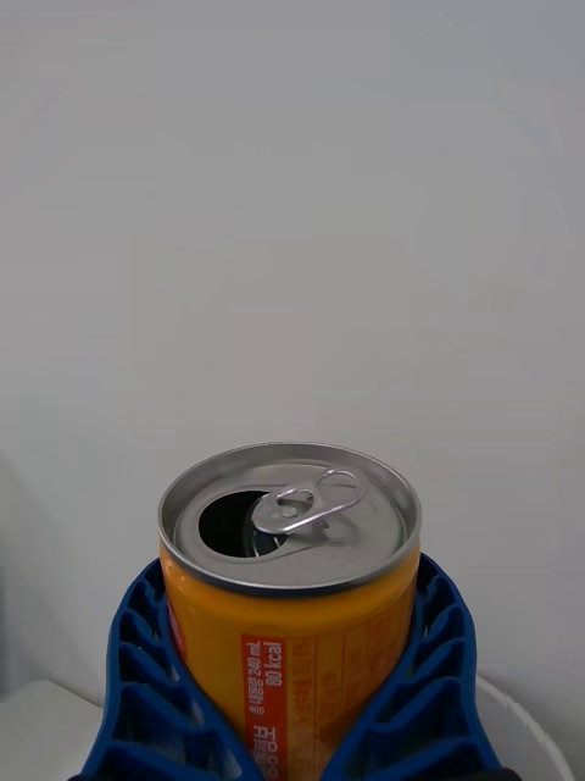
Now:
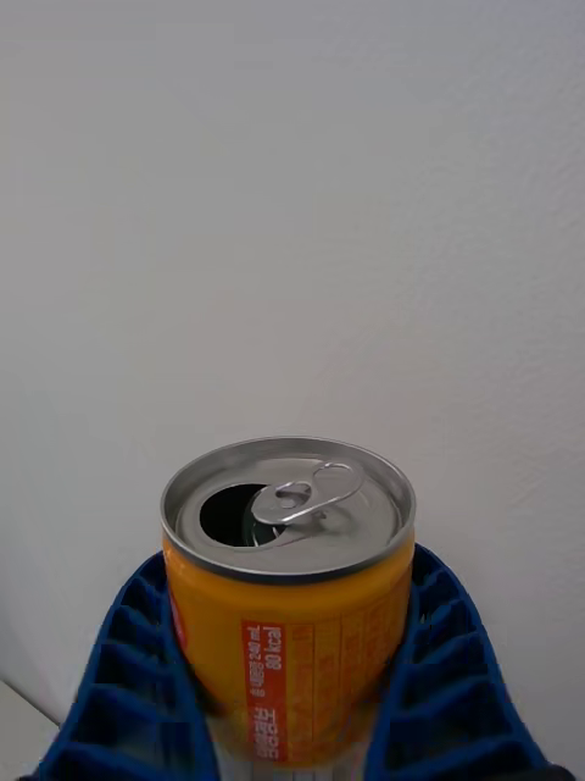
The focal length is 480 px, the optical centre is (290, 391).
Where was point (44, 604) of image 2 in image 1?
[105, 597]
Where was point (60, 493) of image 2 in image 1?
[131, 508]
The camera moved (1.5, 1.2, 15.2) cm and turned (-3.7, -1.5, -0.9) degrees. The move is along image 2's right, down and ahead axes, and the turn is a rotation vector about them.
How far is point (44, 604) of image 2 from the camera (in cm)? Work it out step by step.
In image 1: (105, 597)
Lens distortion: small
Without the rotation = (105, 597) rotated by (3.7, 1.5, 0.9) degrees = (121, 557)
Parallax in x = 121 - 44 = 77 px
Pixels from centre = 121 - 290 = -169 px
Depth = (focal length × move right - pixels from centre × move ahead) / parallax = (480 × 1.5 - (-169) × 15.2) / 77 = (720 - (-2568.8)) / 77 = 3288.8 / 77 = 42.7 cm
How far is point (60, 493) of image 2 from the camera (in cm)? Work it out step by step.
In image 1: (131, 508)
Lens distortion: small
Without the rotation = (131, 508) rotated by (3.7, 1.5, 0.9) degrees = (145, 472)
Parallax in x = 145 - 60 = 85 px
Pixels from centre = 145 - 290 = -145 px
Depth = (focal length × move right - pixels from centre × move ahead) / parallax = (480 × 1.5 - (-145) × 15.2) / 85 = (720 - (-2204)) / 85 = 2924 / 85 = 34.4 cm
